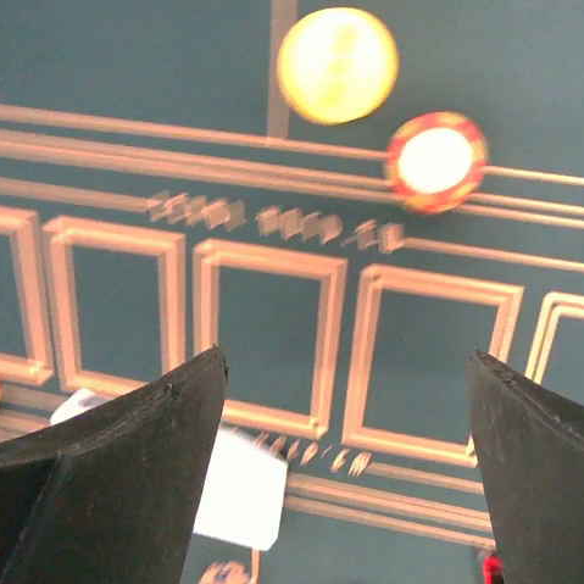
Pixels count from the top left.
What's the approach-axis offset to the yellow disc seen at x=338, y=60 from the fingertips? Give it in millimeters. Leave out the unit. 140
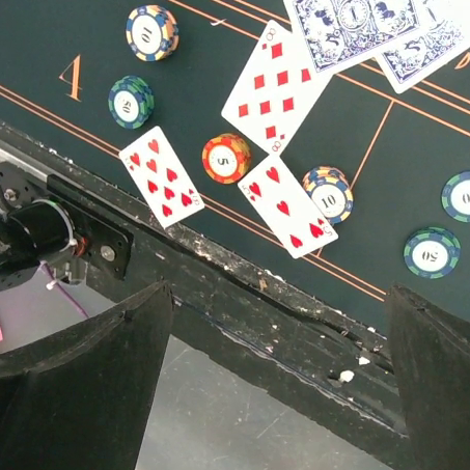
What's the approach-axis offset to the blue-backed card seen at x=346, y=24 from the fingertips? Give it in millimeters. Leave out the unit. 220
